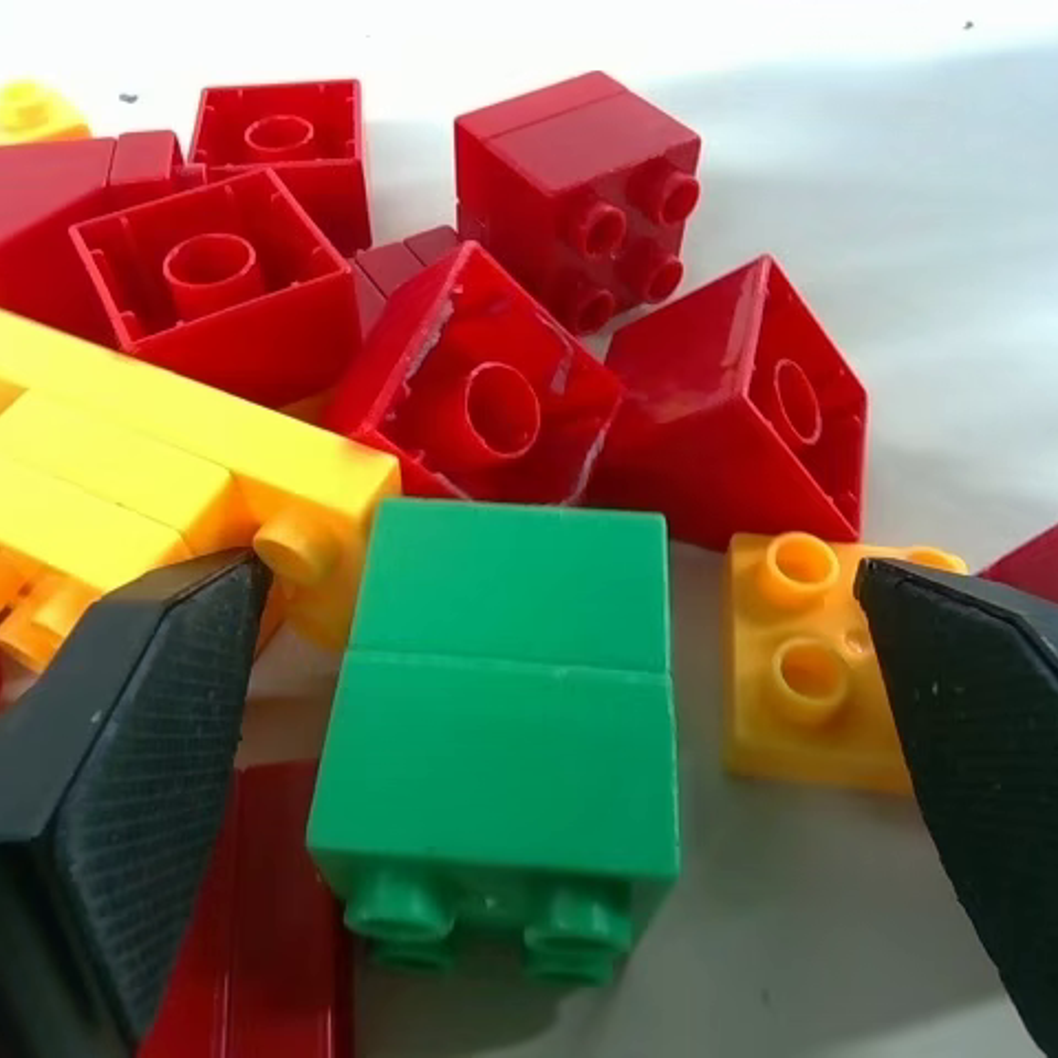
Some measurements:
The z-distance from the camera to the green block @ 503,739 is 8.1 centimeters.
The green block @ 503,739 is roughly 3.3 centimeters across.
